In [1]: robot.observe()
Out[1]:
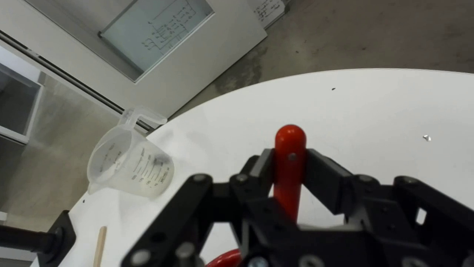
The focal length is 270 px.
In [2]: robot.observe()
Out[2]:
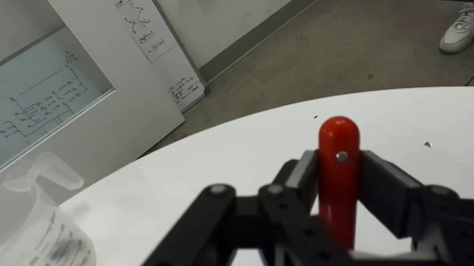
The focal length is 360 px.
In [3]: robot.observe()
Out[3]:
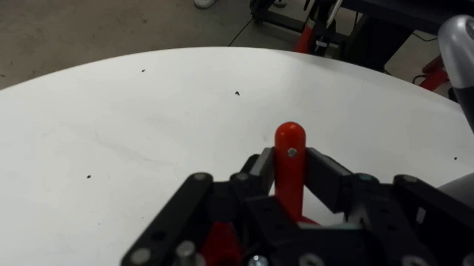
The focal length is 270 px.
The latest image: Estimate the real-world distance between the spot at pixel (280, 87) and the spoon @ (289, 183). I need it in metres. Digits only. 0.170
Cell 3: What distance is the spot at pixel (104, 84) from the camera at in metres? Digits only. 0.284
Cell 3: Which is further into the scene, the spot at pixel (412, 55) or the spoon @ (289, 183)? spot at pixel (412, 55)
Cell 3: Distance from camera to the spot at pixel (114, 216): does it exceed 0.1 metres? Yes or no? yes
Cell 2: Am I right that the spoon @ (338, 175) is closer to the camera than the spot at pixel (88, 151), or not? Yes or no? yes
